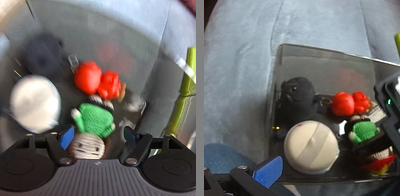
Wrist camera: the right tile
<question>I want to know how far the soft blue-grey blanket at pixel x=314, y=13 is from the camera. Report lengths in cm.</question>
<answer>I'd estimate 52.8 centimetres.</answer>
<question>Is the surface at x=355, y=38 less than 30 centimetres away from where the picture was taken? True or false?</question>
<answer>false</answer>
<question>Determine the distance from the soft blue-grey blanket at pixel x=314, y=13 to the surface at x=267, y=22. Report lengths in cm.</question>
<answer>Just about 15.0 centimetres.</answer>
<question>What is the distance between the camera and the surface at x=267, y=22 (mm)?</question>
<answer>Around 477 millimetres.</answer>
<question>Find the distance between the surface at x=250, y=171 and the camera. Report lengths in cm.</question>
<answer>Approximately 9.7 centimetres.</answer>
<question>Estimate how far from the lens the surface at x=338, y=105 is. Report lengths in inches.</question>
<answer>14.1 inches from the camera.</answer>
